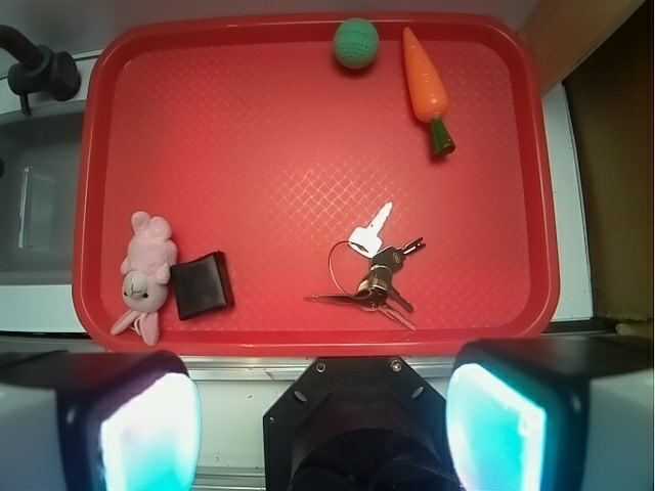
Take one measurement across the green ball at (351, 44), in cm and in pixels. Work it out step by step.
True size ≈ 4.1 cm
Edges: (333, 44), (379, 44)
Size in pixels = 379 - 333 = 46 px
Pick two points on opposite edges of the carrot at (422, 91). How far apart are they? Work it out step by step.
True size ≈ 2.9 cm
Edges: (410, 95), (443, 86)
Size in pixels = sqrt((443 - 410)^2 + (95 - 86)^2) = 34 px
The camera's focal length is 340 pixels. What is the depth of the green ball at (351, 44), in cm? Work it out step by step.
Distance from the camera = focal length * true size / size in pixels = 340 * 4.1 / 46 = 30.3 cm
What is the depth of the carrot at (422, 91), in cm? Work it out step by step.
Distance from the camera = focal length * true size / size in pixels = 340 * 2.9 / 34 = 29.0 cm
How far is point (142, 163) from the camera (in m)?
0.31
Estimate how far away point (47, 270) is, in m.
0.31
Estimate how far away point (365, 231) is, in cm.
29.5
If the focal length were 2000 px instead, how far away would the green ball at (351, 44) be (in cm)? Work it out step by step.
Distance from the camera = focal length * true size / size in pixels = 2000 * 4.1 / 46 = 178.3 cm
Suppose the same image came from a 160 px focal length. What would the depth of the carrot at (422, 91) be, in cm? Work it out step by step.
Distance from the camera = focal length * true size / size in pixels = 160 * 2.9 / 34 = 13.6 cm
